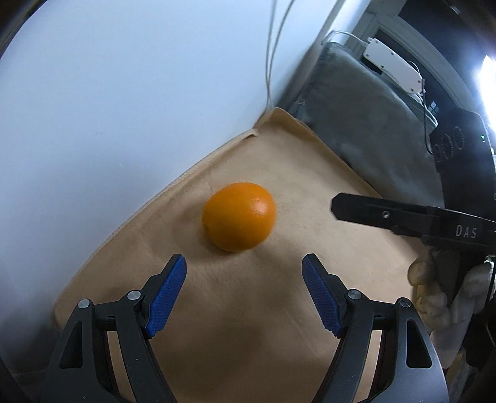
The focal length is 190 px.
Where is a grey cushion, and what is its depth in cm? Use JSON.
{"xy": [356, 118], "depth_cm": 26.5}
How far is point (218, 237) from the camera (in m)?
0.155
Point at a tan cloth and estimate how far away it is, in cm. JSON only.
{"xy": [248, 310], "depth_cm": 15.9}
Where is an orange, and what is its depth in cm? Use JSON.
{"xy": [239, 216], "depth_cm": 15.0}
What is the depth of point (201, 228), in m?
0.187
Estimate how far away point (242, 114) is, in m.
0.228
